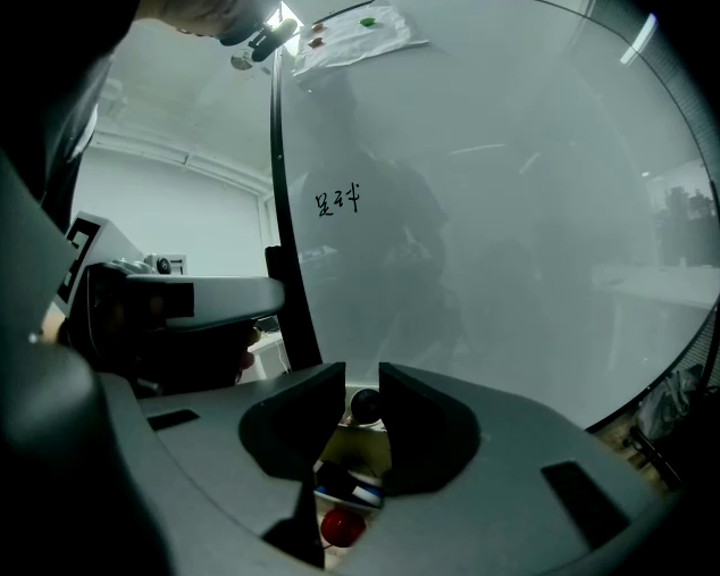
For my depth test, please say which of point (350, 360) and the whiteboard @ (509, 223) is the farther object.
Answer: Point (350, 360).
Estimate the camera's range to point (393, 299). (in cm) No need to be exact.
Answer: 14cm.
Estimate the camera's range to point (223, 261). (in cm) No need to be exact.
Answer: 174cm.
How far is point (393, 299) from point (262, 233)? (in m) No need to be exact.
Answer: 2.73m.
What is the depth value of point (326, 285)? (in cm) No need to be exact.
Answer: 16cm.
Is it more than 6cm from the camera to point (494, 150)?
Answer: Yes.
